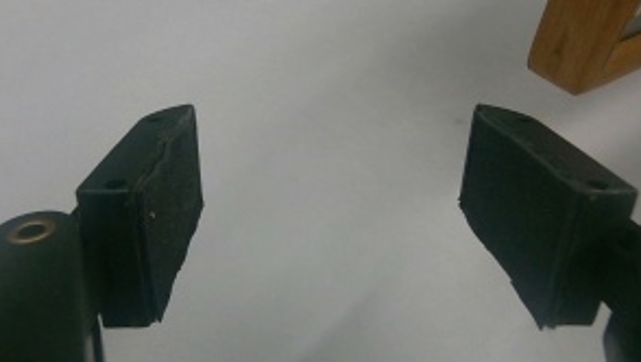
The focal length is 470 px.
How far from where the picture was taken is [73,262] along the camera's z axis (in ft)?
0.214

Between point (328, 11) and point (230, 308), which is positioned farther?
point (328, 11)

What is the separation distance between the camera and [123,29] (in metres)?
0.243

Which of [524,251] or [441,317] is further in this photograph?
[441,317]

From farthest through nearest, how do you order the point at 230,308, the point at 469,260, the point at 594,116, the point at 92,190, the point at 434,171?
1. the point at 594,116
2. the point at 434,171
3. the point at 469,260
4. the point at 230,308
5. the point at 92,190

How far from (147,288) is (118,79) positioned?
0.169m

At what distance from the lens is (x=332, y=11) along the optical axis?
10.69 inches

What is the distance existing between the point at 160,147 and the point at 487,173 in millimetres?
65

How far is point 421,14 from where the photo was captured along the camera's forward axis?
28.0cm

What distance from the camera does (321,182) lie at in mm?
192

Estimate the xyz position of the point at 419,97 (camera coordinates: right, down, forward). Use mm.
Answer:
(48, -41, 232)

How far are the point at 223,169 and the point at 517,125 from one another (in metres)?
0.124

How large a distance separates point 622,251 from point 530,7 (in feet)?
0.870

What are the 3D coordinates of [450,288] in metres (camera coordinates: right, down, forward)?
(0.045, 0.038, 0.169)

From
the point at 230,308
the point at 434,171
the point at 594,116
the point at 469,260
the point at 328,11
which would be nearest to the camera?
the point at 230,308

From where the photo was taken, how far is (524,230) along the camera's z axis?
8.9 centimetres

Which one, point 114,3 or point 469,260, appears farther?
point 114,3

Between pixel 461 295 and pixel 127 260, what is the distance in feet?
0.412

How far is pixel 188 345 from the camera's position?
0.481 feet

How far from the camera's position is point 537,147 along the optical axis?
8.8 cm

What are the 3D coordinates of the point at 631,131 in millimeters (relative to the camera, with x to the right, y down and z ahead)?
(150, -24, 232)

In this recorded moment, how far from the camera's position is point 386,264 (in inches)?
6.77

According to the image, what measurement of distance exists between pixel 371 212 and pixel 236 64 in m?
0.105
